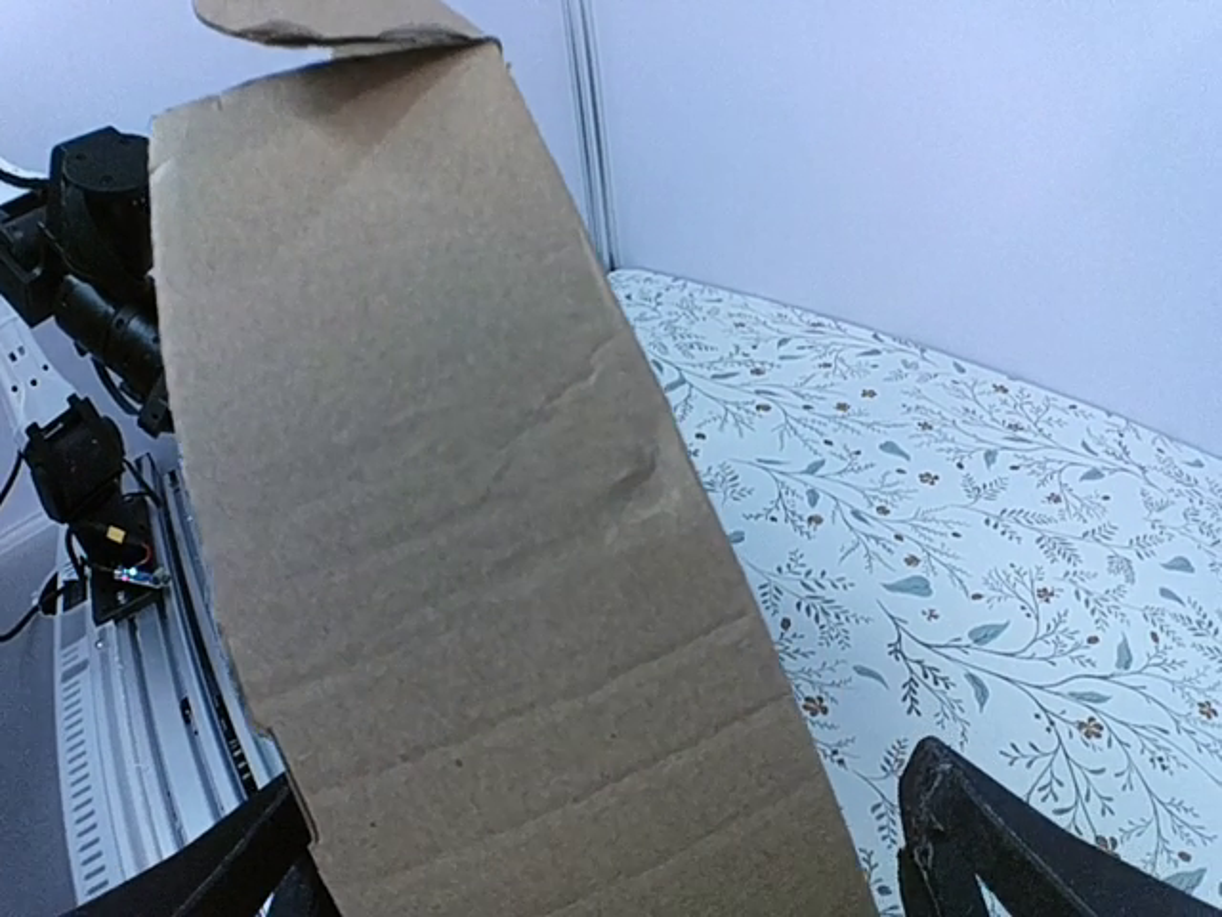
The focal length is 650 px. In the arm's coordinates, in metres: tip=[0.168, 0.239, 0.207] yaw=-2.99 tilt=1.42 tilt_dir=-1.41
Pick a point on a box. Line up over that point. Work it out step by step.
Box: pixel (485, 606)
Spot straight below the gripper: (621, 790)
Gap right in the picture ≈ -0.011 m
Gap up in the picture ≈ 0.005 m
Picture right, in the arm's axes = (cos(yaw), sin(yaw)) = (cos(-2.99), sin(-2.99)) = (-0.989, -0.151)
Picture up, in the arm's axes = (-sin(yaw), cos(yaw)) = (0.151, -0.989)
Move = gap right * picture right + gap up * picture up = -0.011 * (-0.989, -0.151) + 0.005 * (0.151, -0.989) = (0.012, -0.003) m
Goal = tip + move = (0.168, 0.239) + (0.012, -0.003) = (0.180, 0.236) m
Distance to move = sqrt(0.012^2 + (-0.003)^2) = 0.012 m
Lined up before moving (within 0.02 m)? 0.012 < 0.02, so yes
